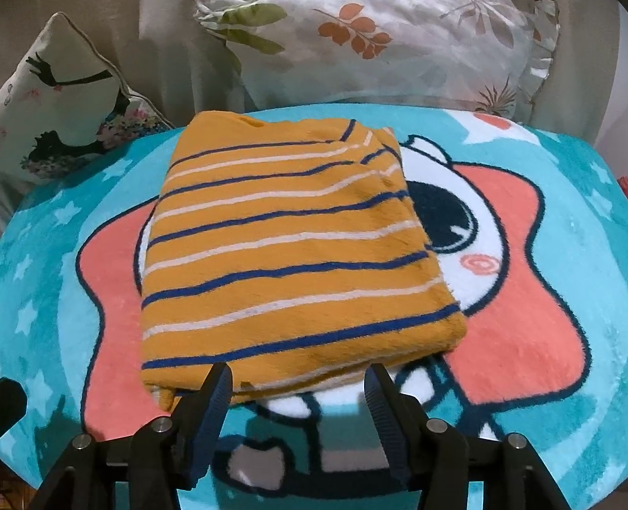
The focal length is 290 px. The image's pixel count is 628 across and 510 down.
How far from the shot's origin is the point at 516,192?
0.251 meters

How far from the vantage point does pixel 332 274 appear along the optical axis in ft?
0.508

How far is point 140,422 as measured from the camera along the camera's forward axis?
0.156 metres

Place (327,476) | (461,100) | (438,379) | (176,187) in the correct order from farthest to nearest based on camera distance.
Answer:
(461,100) > (176,187) > (438,379) > (327,476)

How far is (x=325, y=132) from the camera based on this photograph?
0.255m

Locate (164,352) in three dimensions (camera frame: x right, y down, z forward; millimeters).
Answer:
(-87, 55, 145)

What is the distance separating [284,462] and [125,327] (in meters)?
0.168

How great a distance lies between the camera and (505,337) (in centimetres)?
17.4

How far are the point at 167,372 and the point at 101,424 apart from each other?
0.350 ft

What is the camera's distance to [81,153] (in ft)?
1.091

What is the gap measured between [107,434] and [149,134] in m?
0.428

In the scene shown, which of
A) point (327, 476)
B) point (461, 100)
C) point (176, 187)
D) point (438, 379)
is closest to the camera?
point (327, 476)

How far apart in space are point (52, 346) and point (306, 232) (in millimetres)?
285

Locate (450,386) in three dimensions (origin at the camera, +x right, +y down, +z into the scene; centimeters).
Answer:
(9.2, 8.3, 16.1)

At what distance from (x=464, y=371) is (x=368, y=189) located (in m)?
0.137

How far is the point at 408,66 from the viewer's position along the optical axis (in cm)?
29.5

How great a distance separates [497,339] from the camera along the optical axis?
174 millimetres

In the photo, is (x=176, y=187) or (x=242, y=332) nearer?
(x=242, y=332)

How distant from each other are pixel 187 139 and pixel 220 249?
16.4 centimetres

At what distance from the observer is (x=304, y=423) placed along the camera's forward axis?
0.513 feet

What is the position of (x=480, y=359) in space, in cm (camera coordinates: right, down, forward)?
(11.8, 6.8, 16.8)

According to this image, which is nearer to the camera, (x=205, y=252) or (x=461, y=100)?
(x=205, y=252)

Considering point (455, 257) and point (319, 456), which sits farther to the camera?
point (455, 257)
